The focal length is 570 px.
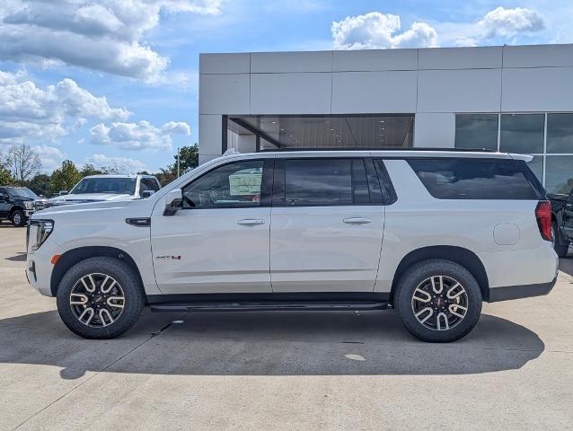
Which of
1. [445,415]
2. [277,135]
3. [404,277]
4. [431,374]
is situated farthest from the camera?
[277,135]

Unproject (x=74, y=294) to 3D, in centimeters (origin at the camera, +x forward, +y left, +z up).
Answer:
(562, 209, -78)

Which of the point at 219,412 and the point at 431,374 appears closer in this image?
the point at 219,412

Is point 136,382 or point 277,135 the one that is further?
point 277,135

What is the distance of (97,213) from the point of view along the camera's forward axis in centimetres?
569

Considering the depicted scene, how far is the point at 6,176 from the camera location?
52.0m

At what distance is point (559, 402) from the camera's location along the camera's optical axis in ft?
13.6

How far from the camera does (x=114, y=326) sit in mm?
5641

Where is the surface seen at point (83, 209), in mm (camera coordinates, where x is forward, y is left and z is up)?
(5781, 2054, 59)

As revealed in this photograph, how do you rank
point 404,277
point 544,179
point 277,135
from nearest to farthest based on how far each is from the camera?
1. point 404,277
2. point 544,179
3. point 277,135

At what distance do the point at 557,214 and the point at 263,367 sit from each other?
9547 millimetres

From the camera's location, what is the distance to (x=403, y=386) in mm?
4469

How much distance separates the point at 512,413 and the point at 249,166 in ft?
10.8

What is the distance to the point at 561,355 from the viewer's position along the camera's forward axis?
5.32 meters

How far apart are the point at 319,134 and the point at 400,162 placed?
19565 millimetres

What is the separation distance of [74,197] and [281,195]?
7.57 meters

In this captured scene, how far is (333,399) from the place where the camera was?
4203 millimetres

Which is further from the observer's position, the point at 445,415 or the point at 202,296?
the point at 202,296

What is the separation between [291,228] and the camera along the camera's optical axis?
18.1ft

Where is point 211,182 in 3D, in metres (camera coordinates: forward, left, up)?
(5.78, 0.76, 0.33)

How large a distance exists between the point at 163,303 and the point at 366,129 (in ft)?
61.2

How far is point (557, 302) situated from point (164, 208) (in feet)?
18.1

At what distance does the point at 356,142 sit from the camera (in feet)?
93.2
